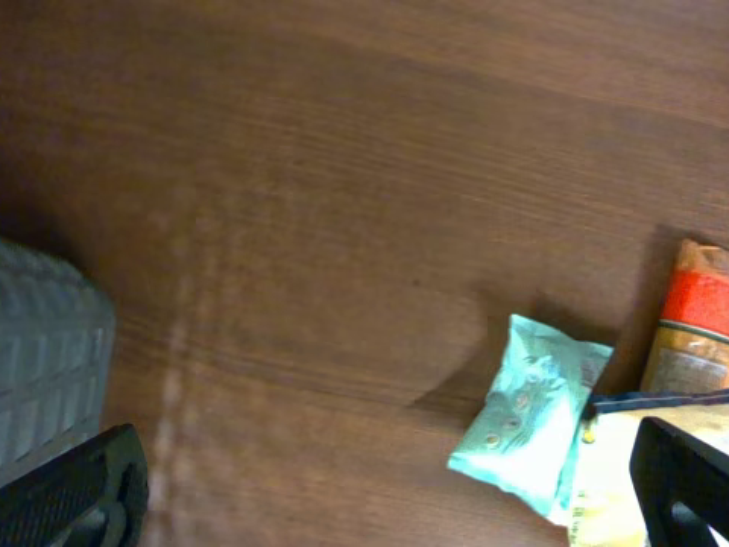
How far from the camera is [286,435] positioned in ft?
1.22

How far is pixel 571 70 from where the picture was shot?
387 millimetres

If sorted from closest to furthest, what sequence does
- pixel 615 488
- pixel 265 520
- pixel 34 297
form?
pixel 34 297 < pixel 615 488 < pixel 265 520

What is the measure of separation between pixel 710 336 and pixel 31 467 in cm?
43.8

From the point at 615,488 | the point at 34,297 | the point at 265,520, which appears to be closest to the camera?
the point at 34,297

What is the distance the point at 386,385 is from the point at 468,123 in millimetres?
213

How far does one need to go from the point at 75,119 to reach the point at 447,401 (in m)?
0.35

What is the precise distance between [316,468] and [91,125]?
0.31 meters

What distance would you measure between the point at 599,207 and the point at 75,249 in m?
0.40

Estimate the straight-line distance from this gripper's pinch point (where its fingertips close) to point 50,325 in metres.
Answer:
0.25

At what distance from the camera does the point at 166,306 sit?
1.233 ft

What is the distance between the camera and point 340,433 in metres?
0.37

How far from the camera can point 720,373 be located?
0.34 metres

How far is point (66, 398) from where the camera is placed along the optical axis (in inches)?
12.07

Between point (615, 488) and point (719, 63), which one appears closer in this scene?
point (615, 488)

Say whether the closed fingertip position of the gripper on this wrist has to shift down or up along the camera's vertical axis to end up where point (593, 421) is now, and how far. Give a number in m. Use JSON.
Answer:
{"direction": "down", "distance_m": 0.059}

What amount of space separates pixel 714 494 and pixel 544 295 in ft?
1.06

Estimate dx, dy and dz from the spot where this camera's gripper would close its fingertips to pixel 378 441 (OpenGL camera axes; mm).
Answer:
(7, -92, -276)

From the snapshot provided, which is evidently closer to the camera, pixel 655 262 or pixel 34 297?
pixel 34 297

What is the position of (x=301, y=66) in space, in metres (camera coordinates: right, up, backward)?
(-0.049, 0.162, -0.388)

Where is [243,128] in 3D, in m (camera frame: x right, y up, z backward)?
(-0.092, 0.111, -0.384)

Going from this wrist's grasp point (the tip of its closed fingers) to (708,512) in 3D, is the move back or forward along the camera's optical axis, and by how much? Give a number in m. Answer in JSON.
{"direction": "back", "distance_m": 0.028}

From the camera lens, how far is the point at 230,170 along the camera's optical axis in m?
0.38

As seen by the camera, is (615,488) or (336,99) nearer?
(615,488)

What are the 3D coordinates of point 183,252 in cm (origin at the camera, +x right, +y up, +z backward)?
(-13.6, 1.5, -37.8)

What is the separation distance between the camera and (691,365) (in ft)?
1.11

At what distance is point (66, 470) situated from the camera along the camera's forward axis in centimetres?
7.6
